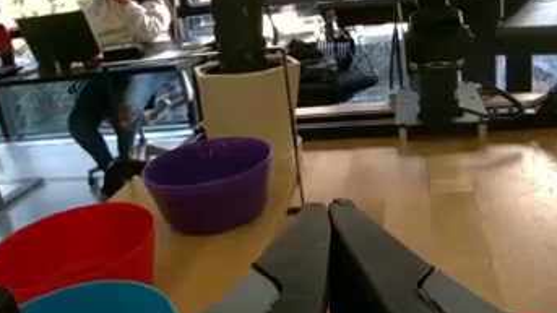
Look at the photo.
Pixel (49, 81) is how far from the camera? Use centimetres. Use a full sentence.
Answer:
The range from the camera to pixel (49, 81) is 208.6 cm.
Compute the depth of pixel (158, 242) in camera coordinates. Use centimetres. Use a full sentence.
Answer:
The z-distance from the camera to pixel (158, 242) is 50.4 cm.
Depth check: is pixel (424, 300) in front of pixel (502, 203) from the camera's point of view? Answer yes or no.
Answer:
Yes.
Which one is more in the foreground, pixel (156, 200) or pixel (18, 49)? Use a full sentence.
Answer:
Checking pixel (156, 200) against pixel (18, 49), the one with less depth is pixel (156, 200).
